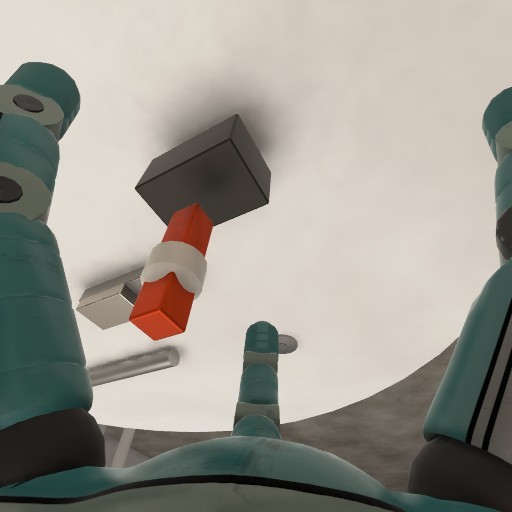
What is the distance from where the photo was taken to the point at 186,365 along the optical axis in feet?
1.945

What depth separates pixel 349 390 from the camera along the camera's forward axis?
613 mm

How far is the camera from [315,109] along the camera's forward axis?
0.288m

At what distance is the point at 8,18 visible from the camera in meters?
0.259

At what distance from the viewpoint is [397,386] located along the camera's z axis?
6.732 feet

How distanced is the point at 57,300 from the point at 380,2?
0.930 ft

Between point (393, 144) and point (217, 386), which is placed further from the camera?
point (217, 386)

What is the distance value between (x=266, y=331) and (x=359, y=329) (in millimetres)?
348

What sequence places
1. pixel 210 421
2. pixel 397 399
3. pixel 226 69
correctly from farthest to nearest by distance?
pixel 397 399 > pixel 210 421 > pixel 226 69

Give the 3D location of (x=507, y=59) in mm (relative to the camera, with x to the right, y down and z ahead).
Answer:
(189, -148, 254)

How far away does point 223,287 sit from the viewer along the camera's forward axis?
449mm

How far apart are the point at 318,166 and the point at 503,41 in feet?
0.523

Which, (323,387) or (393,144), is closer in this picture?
(393,144)

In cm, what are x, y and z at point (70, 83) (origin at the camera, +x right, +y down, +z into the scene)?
(-5.6, -5.3, 10.3)

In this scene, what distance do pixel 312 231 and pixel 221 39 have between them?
0.202 m

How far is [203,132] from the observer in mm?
278

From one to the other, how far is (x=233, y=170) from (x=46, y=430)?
220 mm

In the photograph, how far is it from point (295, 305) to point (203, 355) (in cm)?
20.1

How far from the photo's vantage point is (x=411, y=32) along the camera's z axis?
247mm

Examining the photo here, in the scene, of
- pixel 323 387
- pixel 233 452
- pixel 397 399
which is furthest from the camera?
pixel 397 399

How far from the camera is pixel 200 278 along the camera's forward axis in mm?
195

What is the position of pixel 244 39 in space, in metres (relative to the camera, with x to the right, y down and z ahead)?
(-0.009, -0.164, 0.257)

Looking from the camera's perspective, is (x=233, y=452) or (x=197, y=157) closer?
(x=233, y=452)
